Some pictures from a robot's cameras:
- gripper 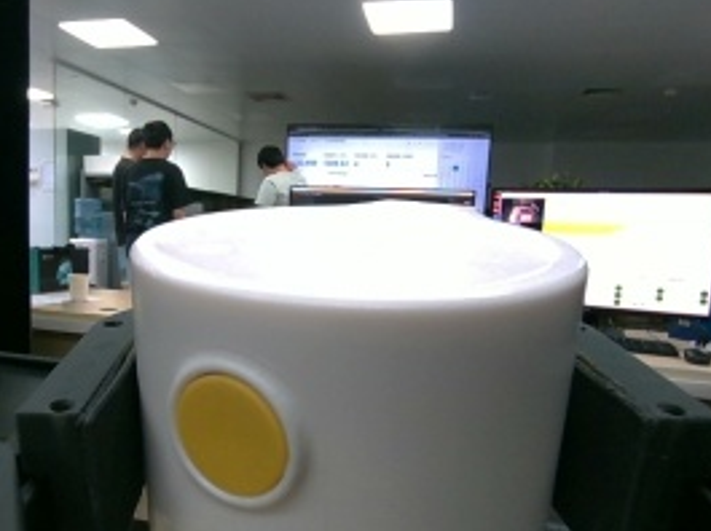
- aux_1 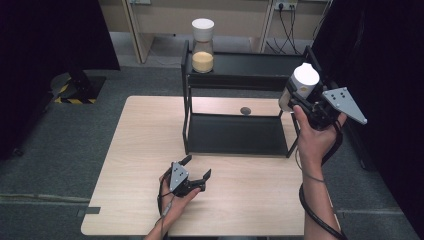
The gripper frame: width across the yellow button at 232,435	1.3 centimeters.
